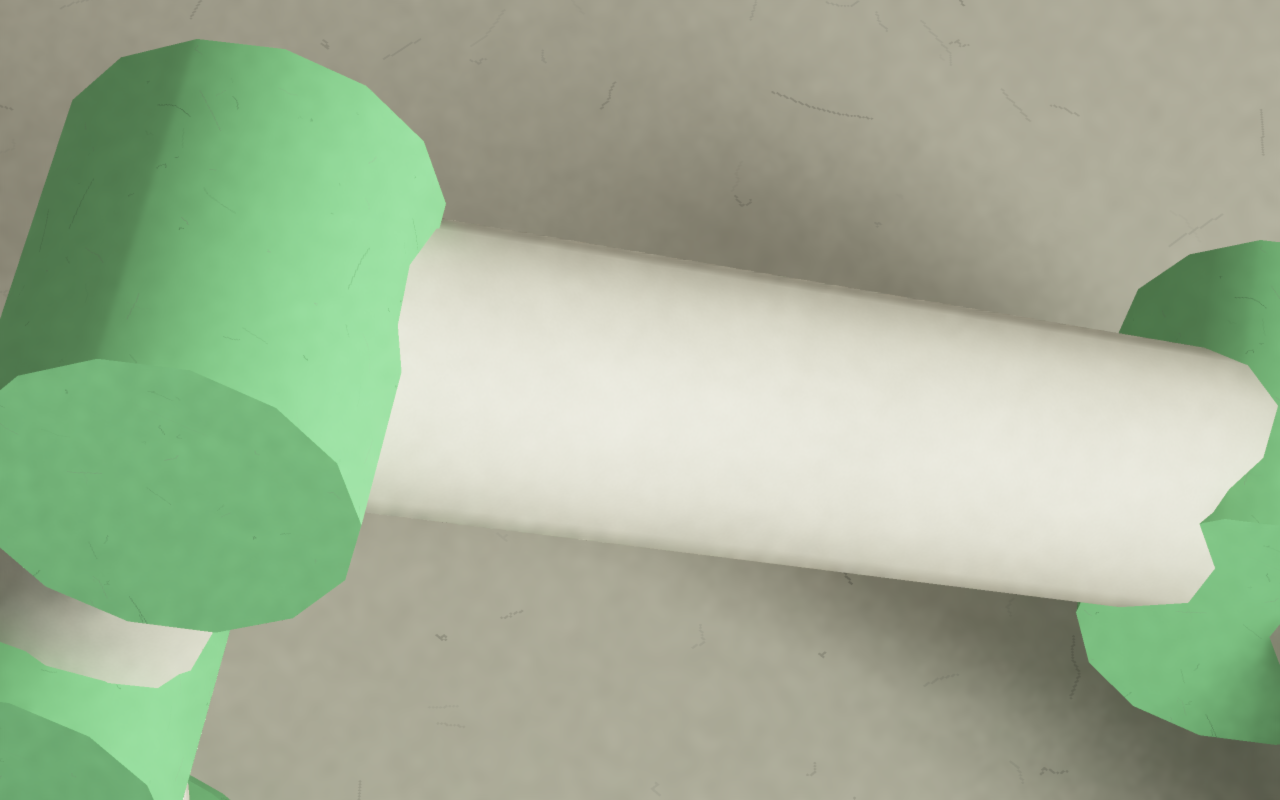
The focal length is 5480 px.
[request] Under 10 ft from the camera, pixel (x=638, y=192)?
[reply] Yes
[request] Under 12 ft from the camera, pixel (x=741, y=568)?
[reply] Yes
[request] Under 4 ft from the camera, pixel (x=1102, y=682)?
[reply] No
